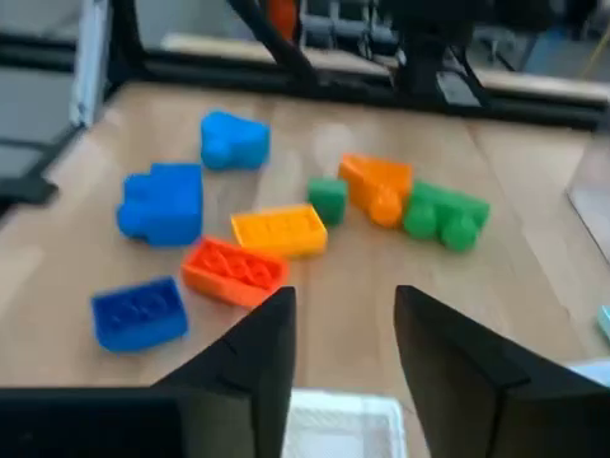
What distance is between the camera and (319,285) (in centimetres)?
29.1

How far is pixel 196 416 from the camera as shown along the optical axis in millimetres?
39

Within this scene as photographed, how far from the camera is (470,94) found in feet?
1.708

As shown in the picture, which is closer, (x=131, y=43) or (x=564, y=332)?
(x=564, y=332)

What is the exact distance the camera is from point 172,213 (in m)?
0.284

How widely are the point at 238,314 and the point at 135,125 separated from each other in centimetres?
26.8

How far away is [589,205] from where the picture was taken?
375mm

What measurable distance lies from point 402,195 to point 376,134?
0.153 metres

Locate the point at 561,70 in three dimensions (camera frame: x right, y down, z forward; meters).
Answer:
(1.959, -1.211, 3.117)

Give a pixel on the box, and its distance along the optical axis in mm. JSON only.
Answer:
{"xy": [333, 417], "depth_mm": 202}

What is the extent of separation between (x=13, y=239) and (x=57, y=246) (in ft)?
0.110

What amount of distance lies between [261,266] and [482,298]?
0.162 metres

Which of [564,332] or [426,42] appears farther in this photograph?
[426,42]

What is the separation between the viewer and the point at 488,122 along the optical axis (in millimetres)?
518

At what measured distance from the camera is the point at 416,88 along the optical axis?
50.5 cm

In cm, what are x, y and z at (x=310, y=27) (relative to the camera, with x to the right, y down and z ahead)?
(2.6, -96.7, 196.5)

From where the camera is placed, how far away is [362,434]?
0.650 ft

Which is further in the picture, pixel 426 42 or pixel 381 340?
pixel 426 42
